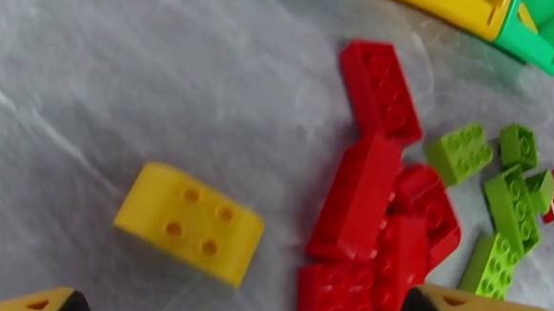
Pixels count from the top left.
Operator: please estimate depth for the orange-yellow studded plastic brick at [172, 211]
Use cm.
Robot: 15.7
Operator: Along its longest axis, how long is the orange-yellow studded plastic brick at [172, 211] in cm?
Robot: 6.0
